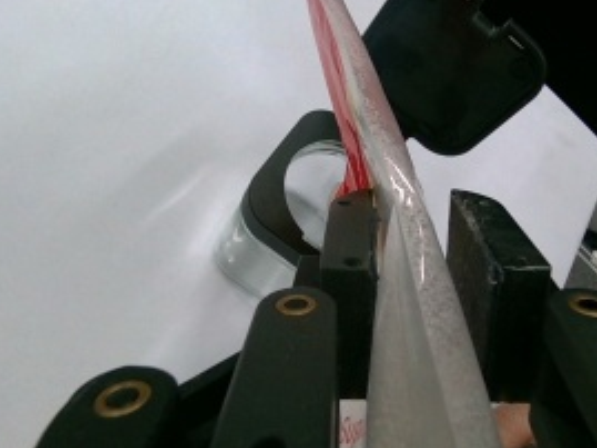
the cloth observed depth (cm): Not in view.
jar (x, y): (x=276, y=229)
